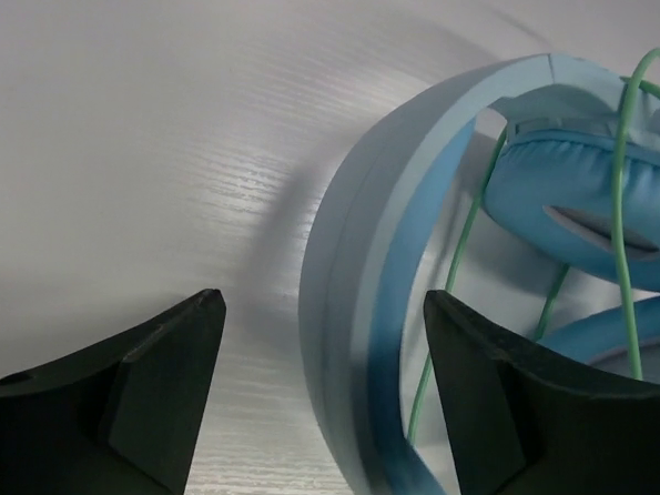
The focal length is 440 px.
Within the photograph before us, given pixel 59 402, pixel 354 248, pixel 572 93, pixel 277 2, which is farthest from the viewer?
pixel 277 2

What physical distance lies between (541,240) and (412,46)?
11.1cm

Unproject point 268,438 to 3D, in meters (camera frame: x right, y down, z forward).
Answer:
(-0.025, 0.078, 0.176)

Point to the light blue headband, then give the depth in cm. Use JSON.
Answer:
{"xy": [353, 312], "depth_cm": 10.6}

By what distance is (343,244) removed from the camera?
0.370 feet

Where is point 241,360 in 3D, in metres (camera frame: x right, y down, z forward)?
(-0.035, 0.045, 0.173)

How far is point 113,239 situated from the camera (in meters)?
0.157

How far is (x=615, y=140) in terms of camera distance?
5.62 inches

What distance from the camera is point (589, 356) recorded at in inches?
7.19

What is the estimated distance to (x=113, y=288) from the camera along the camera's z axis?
157mm

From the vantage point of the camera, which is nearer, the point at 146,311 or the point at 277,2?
the point at 146,311

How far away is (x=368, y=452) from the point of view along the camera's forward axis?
0.376 ft

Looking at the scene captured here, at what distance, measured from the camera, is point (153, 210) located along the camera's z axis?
16.3 cm

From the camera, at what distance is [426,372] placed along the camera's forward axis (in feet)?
0.664

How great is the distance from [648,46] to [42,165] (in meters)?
0.344

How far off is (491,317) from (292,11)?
0.173 m

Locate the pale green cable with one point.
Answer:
(616,200)

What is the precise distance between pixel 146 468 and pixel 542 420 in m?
0.080

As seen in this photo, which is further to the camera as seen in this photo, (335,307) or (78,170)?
(78,170)
